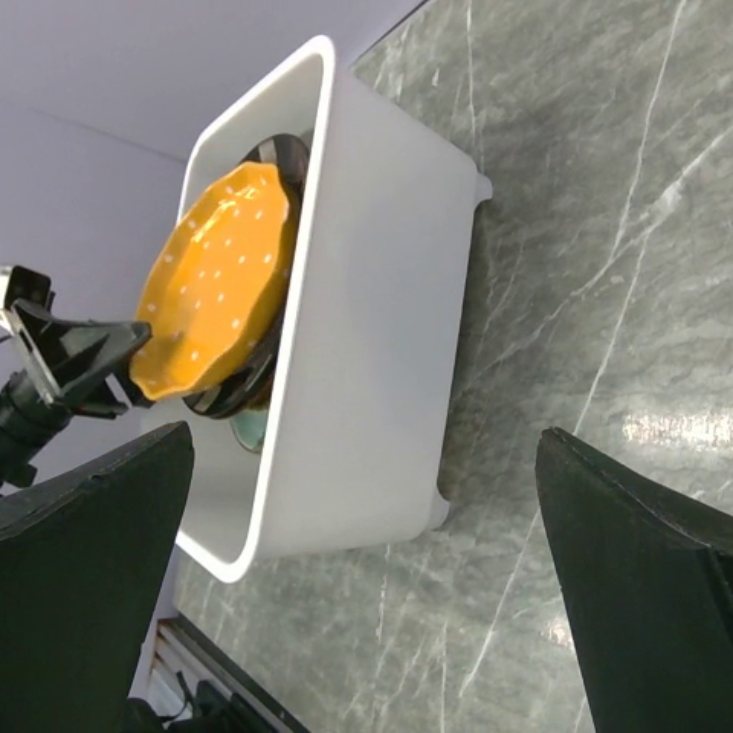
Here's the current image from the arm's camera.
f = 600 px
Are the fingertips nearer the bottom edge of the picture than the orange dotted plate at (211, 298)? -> yes
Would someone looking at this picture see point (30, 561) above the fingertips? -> no
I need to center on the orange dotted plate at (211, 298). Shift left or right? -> left
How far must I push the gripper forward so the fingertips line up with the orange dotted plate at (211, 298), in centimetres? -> roughly 25.7 cm
